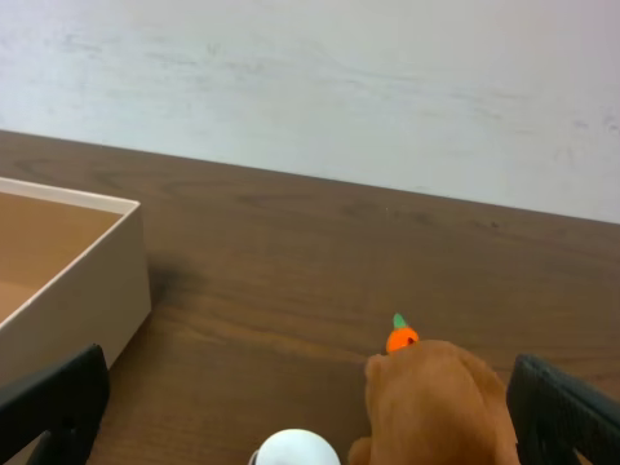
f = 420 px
Question: How far is the box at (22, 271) in front of your fingers, counting only the direction they point? No need to be exact.
Answer: 22cm

Question: sideways offset the box vs gripper
No need to be exact.
Answer: left by 23cm

